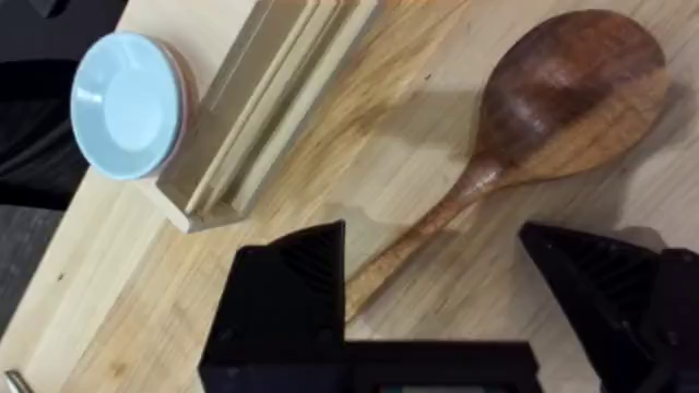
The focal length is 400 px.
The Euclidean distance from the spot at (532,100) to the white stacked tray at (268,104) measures 14 centimeters.
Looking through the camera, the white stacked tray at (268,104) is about 23 centimeters away.
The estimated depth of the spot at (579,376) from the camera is 20 centimeters.
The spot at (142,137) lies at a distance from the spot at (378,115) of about 13 centimeters.
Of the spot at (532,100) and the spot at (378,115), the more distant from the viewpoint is the spot at (378,115).
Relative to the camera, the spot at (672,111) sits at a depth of 18 centimeters.
